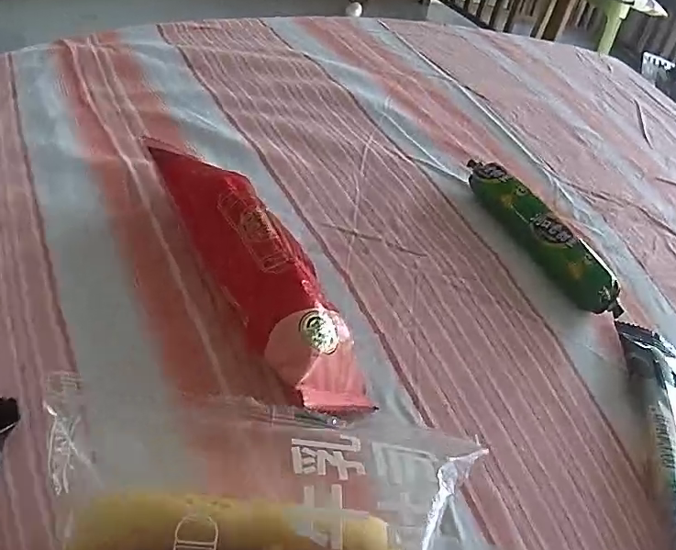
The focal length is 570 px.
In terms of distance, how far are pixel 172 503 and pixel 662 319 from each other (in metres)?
0.258

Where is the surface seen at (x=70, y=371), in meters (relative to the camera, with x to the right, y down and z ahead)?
(-0.083, 0.027, 0.159)

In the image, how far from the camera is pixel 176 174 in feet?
0.649

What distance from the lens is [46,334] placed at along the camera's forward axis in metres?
0.167

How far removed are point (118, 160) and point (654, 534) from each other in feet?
0.874

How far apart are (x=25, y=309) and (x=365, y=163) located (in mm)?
169

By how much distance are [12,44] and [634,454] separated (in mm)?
1732

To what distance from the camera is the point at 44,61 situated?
30.2 cm

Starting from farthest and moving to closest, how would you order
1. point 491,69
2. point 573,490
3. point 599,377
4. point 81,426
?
1. point 491,69
2. point 599,377
3. point 573,490
4. point 81,426

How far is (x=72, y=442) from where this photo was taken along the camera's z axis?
10.5cm

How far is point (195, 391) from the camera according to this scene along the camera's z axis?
0.165 m

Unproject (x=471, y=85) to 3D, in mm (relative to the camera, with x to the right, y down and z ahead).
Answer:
(98, -139, 384)

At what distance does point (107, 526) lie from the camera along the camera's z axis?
0.090m

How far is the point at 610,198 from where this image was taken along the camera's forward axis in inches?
12.75

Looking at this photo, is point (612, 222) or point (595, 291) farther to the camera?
point (612, 222)

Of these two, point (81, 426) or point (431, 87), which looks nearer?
point (81, 426)

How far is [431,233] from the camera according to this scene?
9.70 inches

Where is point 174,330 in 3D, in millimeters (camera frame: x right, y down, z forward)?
(-53, 17, 179)

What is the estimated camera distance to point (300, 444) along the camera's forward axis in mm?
115

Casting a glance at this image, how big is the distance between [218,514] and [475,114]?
0.316m

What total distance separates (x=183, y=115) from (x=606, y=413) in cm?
23.5

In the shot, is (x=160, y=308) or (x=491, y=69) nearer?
(x=160, y=308)

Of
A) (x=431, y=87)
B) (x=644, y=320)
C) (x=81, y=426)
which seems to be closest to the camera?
(x=81, y=426)
